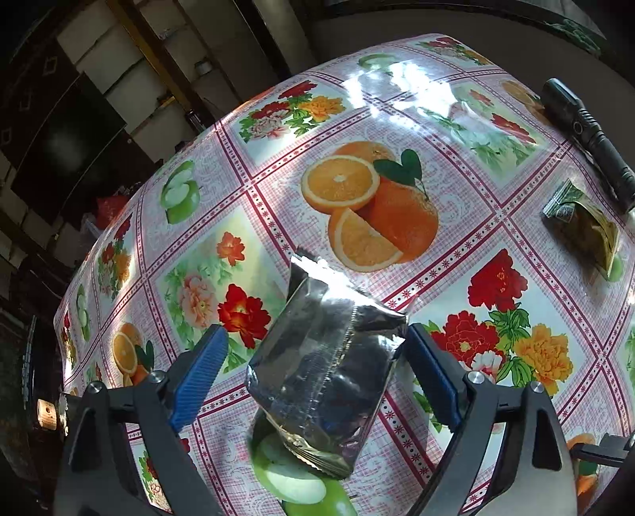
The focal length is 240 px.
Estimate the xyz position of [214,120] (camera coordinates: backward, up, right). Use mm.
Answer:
(-1555, 1094, -779)

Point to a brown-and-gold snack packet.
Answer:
(587, 234)

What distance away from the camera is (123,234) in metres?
0.21

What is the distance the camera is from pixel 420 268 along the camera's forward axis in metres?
0.12

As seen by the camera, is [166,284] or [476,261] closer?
[476,261]

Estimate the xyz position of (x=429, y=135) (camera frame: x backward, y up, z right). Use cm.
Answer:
(-14.2, 8.9, 8.1)

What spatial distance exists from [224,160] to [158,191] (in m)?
0.09

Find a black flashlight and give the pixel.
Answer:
(587, 131)

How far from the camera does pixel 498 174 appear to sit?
122 millimetres

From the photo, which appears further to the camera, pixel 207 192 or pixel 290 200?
pixel 207 192

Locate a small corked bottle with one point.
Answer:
[47, 413]

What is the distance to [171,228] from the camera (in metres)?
0.18

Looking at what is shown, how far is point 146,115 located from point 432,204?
7.081 ft

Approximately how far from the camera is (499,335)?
97 millimetres

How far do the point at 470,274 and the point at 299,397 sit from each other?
0.11m

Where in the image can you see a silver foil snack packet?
(326, 364)

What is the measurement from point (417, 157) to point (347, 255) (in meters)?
0.08

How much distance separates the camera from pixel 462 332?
0.11 meters

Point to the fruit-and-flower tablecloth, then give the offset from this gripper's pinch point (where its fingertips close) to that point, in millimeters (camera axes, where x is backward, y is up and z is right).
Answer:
(397, 118), offset (-23, 142, 62)

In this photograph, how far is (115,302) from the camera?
0.19m

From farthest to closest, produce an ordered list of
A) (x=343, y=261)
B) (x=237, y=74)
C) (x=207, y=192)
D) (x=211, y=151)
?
(x=237, y=74), (x=211, y=151), (x=207, y=192), (x=343, y=261)

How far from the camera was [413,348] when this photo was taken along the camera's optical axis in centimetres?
9.6
